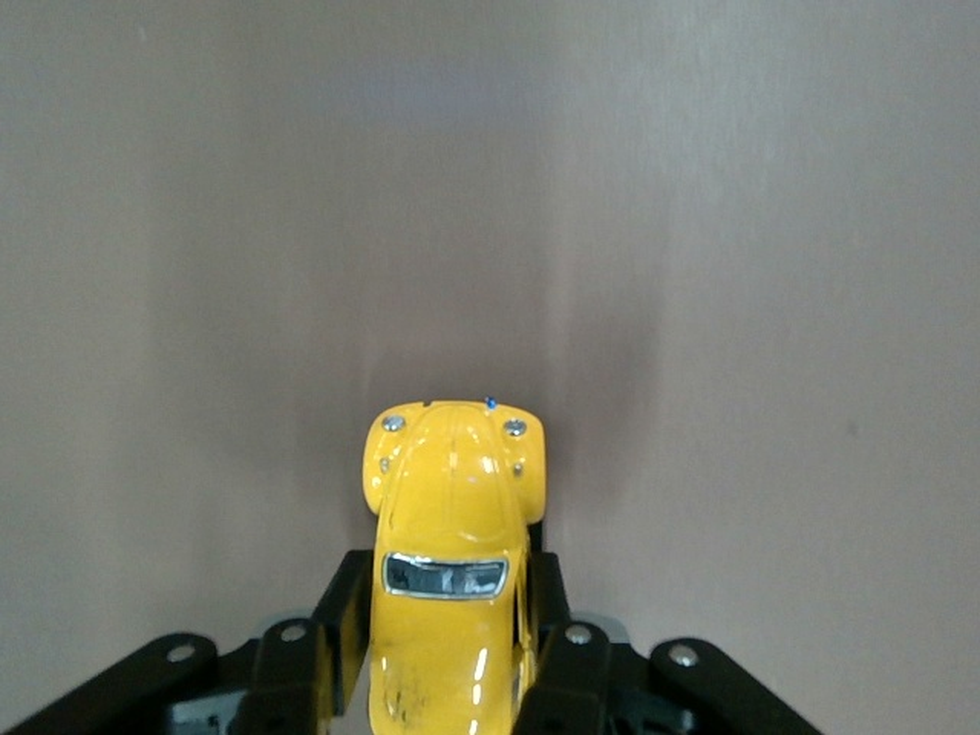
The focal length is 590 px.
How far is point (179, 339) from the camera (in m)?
0.167
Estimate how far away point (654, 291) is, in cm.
15.6
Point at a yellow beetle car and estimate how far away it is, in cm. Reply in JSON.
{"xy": [454, 467], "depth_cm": 14.0}
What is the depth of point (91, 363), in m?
0.170
